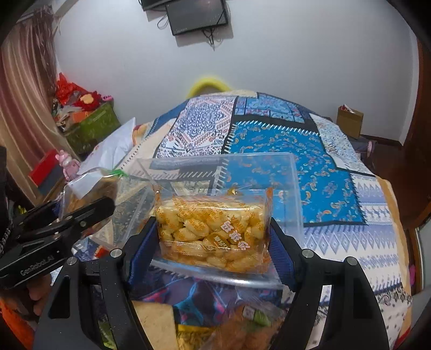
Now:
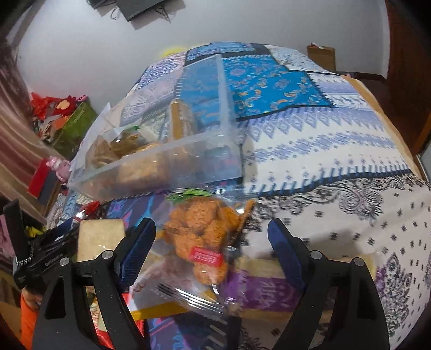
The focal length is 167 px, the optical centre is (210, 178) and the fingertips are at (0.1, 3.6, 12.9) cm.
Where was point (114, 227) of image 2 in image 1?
[164, 312]
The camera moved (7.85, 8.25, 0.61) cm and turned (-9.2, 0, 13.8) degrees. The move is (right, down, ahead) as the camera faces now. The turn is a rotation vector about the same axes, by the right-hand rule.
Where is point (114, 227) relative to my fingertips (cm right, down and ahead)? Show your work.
In image 1: (164, 312)
Lens distortion: too large to triangulate
Estimated depth ≈ 14.7 cm
Right of the camera ≈ -10.0 cm
Down from the camera ≈ 5.1 cm
Offset = (right, down, depth) - fingertips = (-10.0, 5.1, 14.7) - (0.1, 3.6, 12.9) = (-10.1, 1.5, 1.8) cm
Between the fingers? no
